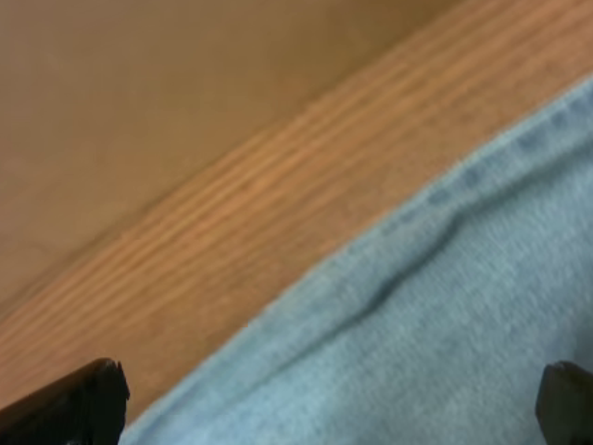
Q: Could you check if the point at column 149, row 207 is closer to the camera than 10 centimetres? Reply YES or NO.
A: NO
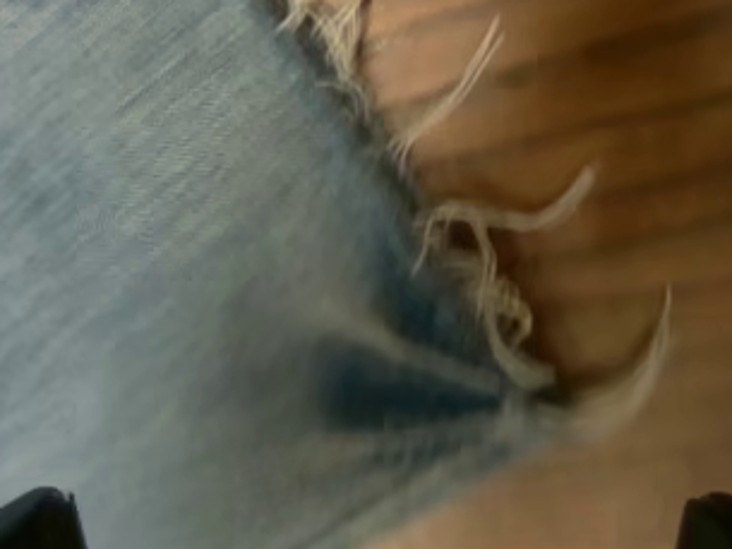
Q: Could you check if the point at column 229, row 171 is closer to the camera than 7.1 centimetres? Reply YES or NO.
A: NO
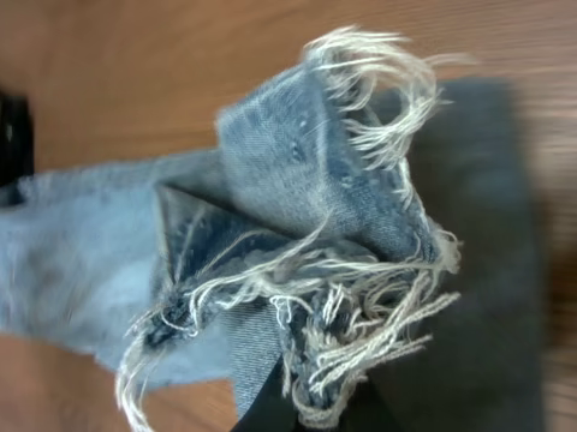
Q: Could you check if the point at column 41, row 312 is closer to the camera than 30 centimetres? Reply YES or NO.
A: NO
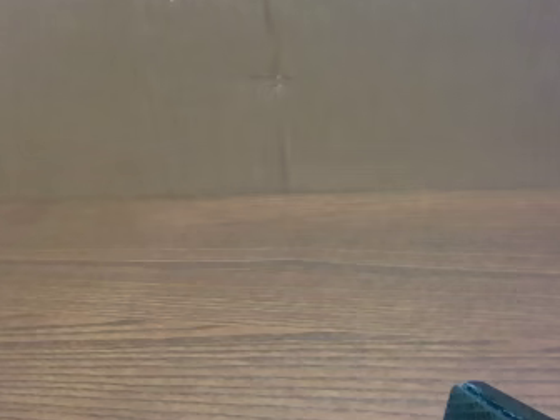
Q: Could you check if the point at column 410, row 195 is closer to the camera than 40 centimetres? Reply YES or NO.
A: NO
